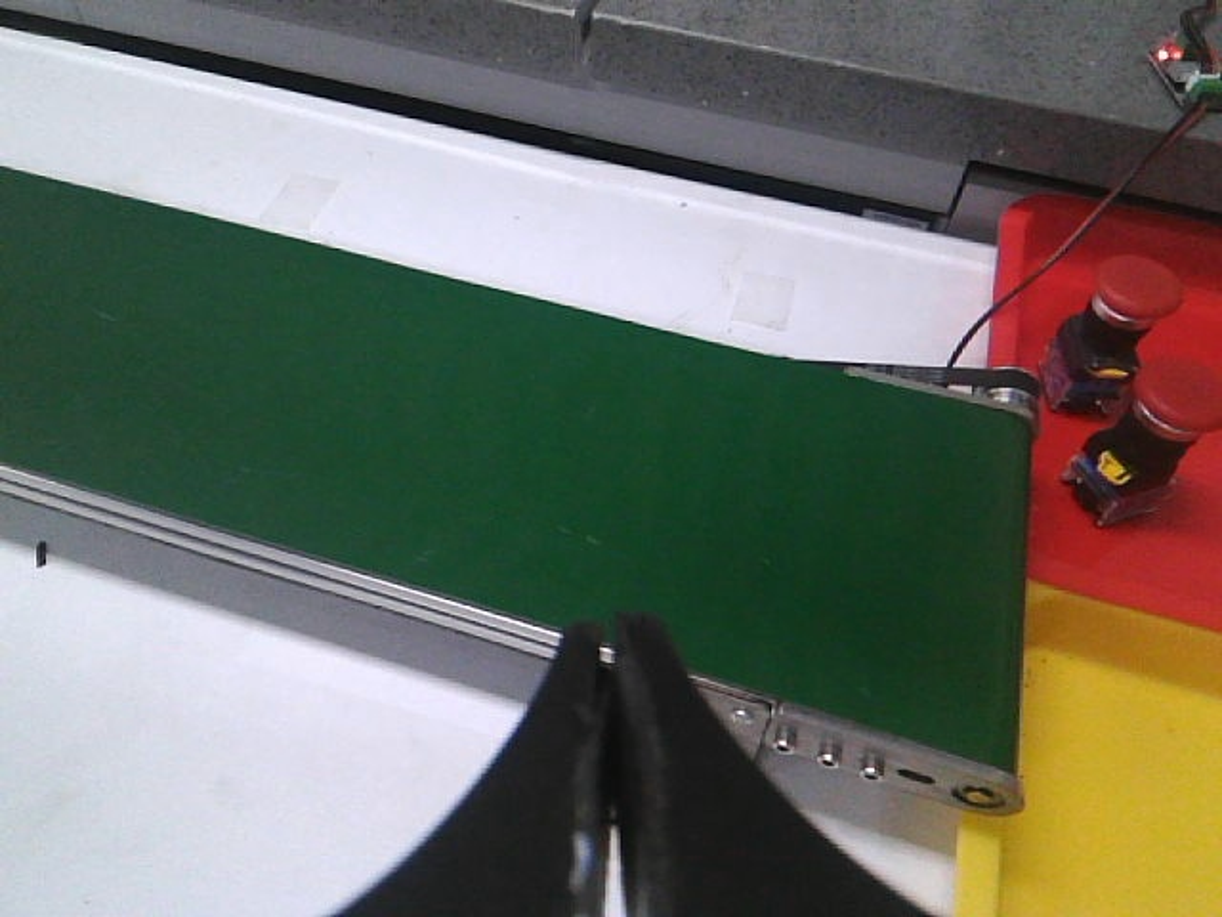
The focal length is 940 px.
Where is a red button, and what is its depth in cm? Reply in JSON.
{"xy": [1138, 287], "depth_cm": 42.1}
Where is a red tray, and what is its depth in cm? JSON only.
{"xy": [1156, 562], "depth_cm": 42.2}
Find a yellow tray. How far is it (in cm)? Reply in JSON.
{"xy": [1117, 831], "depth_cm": 34.9}
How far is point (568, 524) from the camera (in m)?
0.343
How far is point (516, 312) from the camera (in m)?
0.405
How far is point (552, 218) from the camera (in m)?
0.556
